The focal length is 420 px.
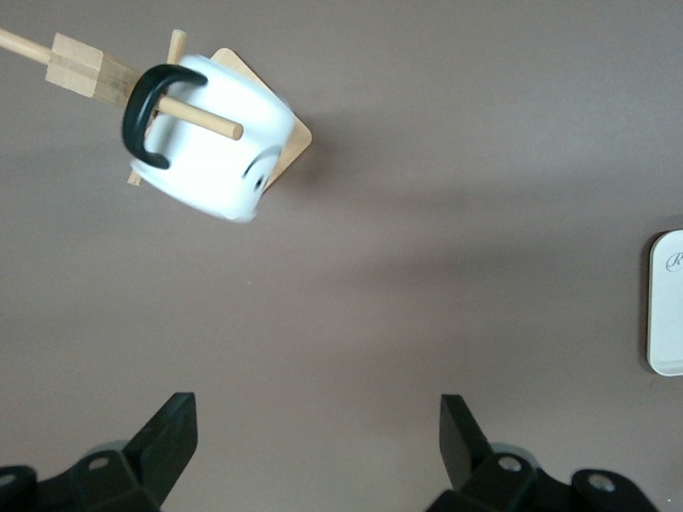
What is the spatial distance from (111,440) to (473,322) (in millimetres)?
570

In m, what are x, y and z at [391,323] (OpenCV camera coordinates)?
(0.067, 0.091, 0.598)

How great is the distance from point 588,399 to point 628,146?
0.375m

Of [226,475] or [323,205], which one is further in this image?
[226,475]

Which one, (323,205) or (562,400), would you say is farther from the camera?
(562,400)

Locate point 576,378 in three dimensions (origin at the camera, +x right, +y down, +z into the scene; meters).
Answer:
(0.351, 0.178, 0.621)

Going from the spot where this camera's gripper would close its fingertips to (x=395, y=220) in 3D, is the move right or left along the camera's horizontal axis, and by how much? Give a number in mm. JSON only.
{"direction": "right", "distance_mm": 80}

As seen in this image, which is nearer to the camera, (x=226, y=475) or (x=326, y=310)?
(x=326, y=310)

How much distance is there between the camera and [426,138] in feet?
1.817

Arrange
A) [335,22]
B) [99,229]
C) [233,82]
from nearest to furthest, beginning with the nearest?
[233,82] → [335,22] → [99,229]

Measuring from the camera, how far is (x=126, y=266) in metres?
0.575

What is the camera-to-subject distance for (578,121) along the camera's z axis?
55.4cm

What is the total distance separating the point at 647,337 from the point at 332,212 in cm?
49.9

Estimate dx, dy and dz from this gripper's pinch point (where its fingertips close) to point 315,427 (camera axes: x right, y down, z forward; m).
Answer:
(-0.034, 0.190, 0.460)

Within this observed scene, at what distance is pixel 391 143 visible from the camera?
55.4cm

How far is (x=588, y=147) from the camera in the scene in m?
0.561

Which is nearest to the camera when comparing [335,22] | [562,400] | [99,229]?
[335,22]

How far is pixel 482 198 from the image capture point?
0.570 metres

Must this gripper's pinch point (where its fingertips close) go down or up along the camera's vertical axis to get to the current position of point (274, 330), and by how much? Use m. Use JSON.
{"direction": "down", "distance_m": 0.038}

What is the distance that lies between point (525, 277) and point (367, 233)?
0.777 feet

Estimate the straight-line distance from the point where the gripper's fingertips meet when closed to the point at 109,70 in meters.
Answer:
0.213

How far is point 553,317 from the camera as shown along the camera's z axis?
603mm

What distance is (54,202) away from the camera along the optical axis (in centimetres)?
55.7

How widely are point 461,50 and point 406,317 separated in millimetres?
366

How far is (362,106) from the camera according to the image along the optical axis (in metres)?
0.545

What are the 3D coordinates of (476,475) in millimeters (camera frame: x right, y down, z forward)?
(33, 54, 103)

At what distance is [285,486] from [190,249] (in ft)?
1.296
